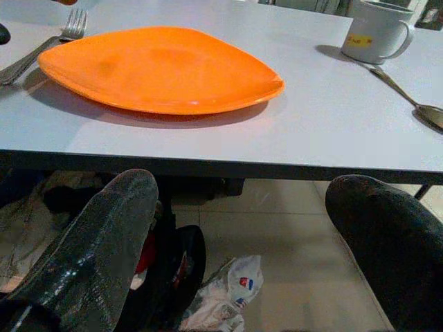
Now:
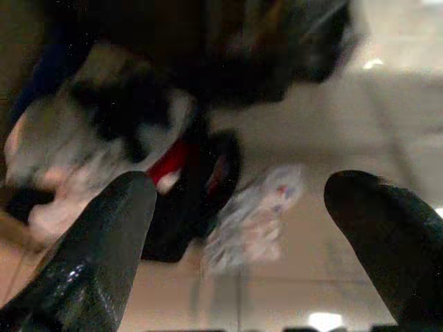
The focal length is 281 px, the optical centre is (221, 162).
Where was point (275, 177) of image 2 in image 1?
[236, 269]
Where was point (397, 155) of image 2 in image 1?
[341, 243]
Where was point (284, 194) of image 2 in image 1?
[245, 286]
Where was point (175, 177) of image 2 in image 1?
[142, 277]
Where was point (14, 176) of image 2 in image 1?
out of view
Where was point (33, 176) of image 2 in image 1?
out of view
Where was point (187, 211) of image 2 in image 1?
[153, 314]
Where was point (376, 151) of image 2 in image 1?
[324, 239]
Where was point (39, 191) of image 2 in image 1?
out of view
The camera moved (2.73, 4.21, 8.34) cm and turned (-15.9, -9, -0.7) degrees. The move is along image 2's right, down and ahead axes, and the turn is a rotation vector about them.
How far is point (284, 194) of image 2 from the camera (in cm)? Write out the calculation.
In image 1: (245, 286)
Lens distortion: small
With the camera's turn undone = (245, 286) rotated by (15.9, 9, 0.7) degrees = (286, 203)
Disparity in y = 203 - 194 = 9 px, too small to triangulate
Depth ≈ 80.2 cm
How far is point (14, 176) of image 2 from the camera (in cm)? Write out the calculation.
In image 1: out of view, so can't triangulate
Depth ≈ 57.0 cm
